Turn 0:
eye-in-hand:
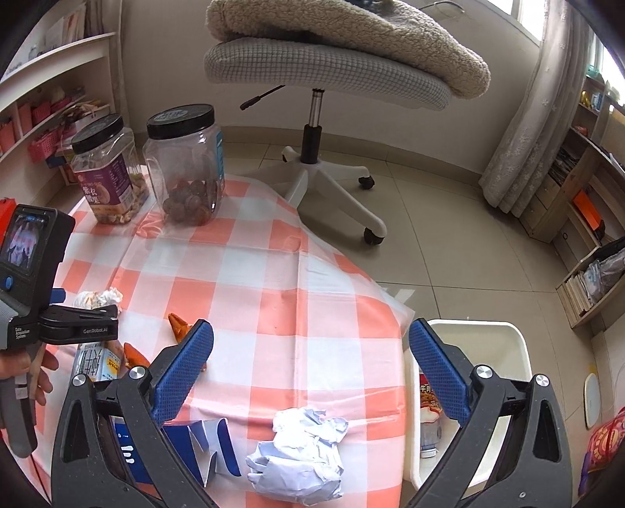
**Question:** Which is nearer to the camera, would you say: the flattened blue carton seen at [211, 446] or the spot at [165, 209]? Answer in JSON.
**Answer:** {"result": "flattened blue carton seen at [211, 446]"}

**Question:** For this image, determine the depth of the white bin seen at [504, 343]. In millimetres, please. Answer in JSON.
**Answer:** {"result_mm": 276}

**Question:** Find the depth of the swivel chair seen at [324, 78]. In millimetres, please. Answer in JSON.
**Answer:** {"result_mm": 283}

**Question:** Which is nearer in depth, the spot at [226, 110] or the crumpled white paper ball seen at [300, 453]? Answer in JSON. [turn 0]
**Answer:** {"result": "crumpled white paper ball seen at [300, 453]"}

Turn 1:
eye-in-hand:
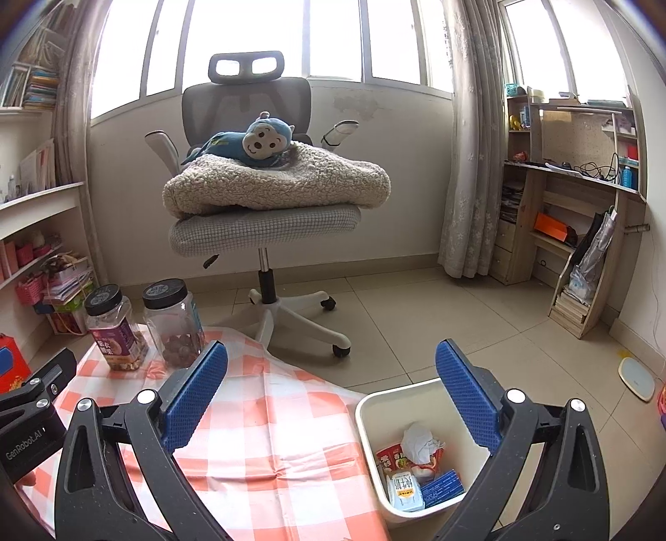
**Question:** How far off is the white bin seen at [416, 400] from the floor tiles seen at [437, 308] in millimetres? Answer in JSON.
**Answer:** {"result_mm": 788}

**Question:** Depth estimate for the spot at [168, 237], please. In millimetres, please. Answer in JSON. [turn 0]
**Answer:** {"result_mm": 300}

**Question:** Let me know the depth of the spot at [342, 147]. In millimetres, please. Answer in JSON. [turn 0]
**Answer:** {"result_mm": 1107}

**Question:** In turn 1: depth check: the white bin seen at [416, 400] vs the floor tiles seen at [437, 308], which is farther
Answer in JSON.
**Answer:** {"result": "floor tiles"}

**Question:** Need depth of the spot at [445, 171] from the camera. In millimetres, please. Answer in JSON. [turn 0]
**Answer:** {"result_mm": 1139}

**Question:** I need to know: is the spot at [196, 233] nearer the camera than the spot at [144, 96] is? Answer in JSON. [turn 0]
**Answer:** {"result": true}

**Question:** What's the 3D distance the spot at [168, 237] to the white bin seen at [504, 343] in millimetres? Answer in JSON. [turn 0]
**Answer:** {"result_mm": 541}

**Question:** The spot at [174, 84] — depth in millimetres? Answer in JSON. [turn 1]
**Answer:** {"result_mm": 847}

